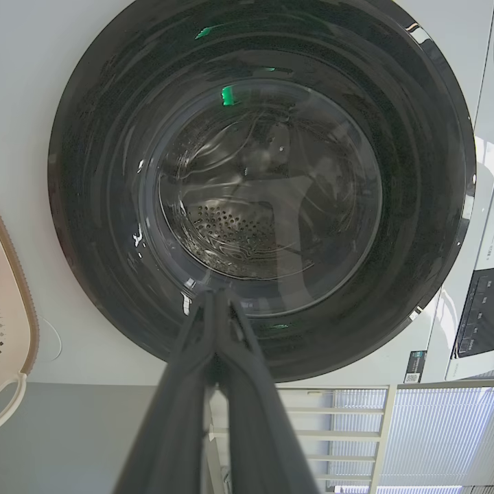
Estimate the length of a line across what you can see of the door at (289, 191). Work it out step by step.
Physical size ~ 42.3 cm
Endpoints: (49, 191), (465, 191)
Apparent size = 465 - 49 = 416 px
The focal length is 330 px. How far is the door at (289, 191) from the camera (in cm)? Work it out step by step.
Depth = focal length * physical size / apparent size = 330 * 42.3 / 416 = 33.6 cm
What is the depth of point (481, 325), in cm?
43.7
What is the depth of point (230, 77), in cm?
33.5
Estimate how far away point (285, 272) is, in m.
0.43
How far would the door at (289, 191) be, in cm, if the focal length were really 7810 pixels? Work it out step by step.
Depth = focal length * physical size / apparent size = 7810 * 42.3 / 416 = 794.1 cm
